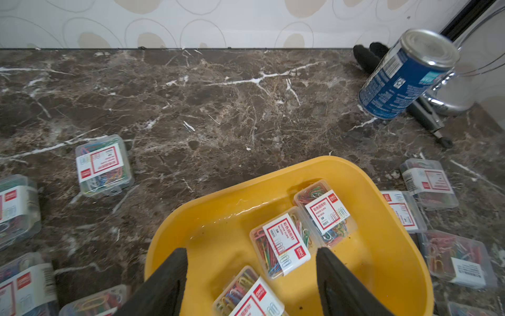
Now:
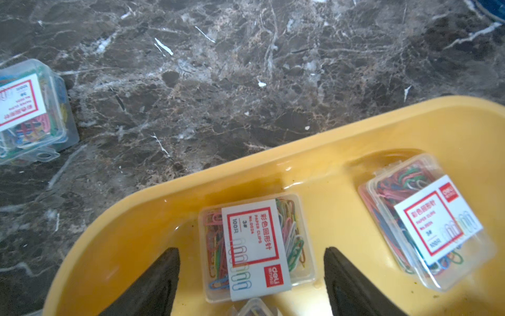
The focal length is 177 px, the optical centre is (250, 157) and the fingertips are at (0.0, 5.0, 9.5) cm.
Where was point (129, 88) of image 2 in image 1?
[167, 150]
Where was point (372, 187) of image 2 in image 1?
[296, 198]
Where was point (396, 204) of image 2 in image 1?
[305, 204]
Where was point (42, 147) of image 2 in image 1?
[116, 186]
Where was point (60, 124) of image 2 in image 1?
[127, 172]
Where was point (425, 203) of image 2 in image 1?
[320, 204]
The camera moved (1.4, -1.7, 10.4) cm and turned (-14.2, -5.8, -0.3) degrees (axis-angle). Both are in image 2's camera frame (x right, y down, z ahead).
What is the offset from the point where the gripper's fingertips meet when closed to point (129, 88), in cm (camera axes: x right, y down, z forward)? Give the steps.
In image 1: (167, 150)
Lens distortion: small
With the camera's turn undone = (167, 150) rotated by (14.2, 5.8, 0.3) degrees = (185, 106)
Parallax in x = 185 - 129 = 56 px
Pixels from centre = 185 - 250 = -65 px
Depth = (focal length · move right - pixels from centre · move ahead) / parallax = (177 · 1.4 - (-65) · 10.4) / 56 = (247.8 - (-676)) / 56 = 923.8 / 56 = 16.5 cm
Right of the camera ≈ -11.3 cm
Down from the camera ≈ -6.1 cm
Offset = (right, down, depth) - fingertips = (-11.3, -6.1, 16.5) - (0.0, 5.0, 9.5) = (-11.3, -11.1, 7.0) cm
Is that point where the fingertips would close? no
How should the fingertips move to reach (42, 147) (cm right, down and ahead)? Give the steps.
In image 1: (116, 186)
Lens distortion: small
With the camera's turn undone = (116, 186) rotated by (14.2, 5.8, 0.3) degrees = (143, 141)
Parallax in x = 143 - 42 = 101 px
Pixels from centre = 143 - 250 = -107 px
Depth = (focal length · move right - pixels from centre · move ahead) / parallax = (177 · 1.4 - (-107) · 10.4) / 101 = (247.8 - (-1112.8)) / 101 = 1360.6 / 101 = 13.5 cm
Right of the camera = (x - centre x) · depth / focal length = (42 - 250) · 13.5 / 177 = -15.9 cm
Down from the camera = (y - centre y) · depth / focal length = (147 - 157) · 13.5 / 177 = -0.8 cm
Offset = (right, down, depth) - fingertips = (-15.9, -0.8, 13.5) - (0.0, 5.0, 9.5) = (-15.9, -5.8, 4.0) cm
Is that point where the fingertips would close? no
